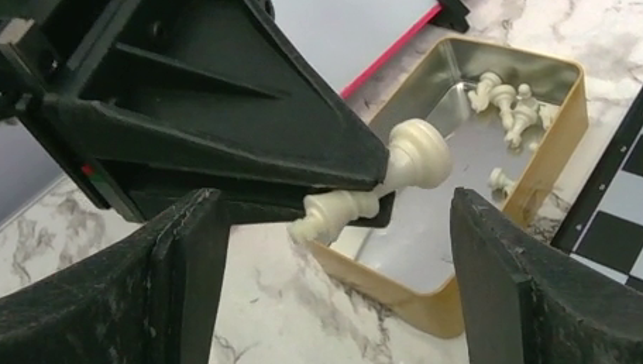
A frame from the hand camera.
The Euclidean distance from the surface at 207,278 to the surface at 34,52 measures 7.3 cm.
The Euclidean distance from the surface at 226,353 to the surface at 552,3 measures 38.0 cm.
The Euclidean distance from the surface at 226,106 to the surface at 89,302 measures 8.9 cm.
Ranking the surface at 552,3 and the surface at 207,278 by depth, the farther comes out as the surface at 552,3.
The camera sees the surface at 226,106 at a depth of 16.5 cm.
The camera is separated from the surface at 226,353 by 41.8 cm.
